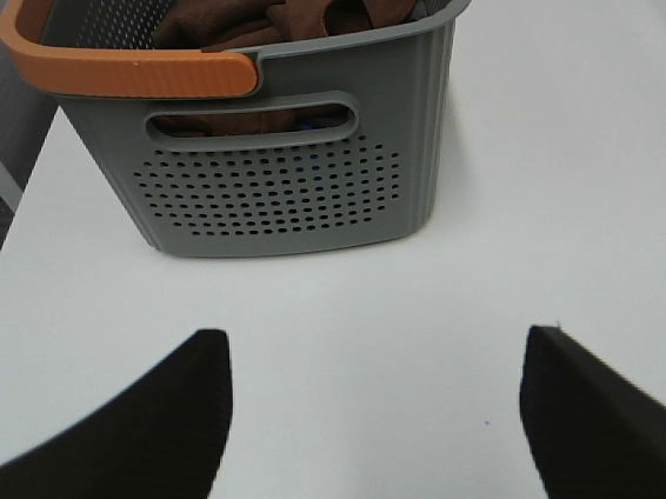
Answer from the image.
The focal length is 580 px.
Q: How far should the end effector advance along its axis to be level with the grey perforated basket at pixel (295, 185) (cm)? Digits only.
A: 26
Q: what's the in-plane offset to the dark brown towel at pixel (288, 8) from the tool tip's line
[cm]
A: left 5, then up 6
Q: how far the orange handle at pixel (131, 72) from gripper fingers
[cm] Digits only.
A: 24
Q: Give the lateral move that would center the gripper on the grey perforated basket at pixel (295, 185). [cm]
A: left 5
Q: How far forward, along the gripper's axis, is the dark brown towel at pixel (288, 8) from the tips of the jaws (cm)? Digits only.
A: 33
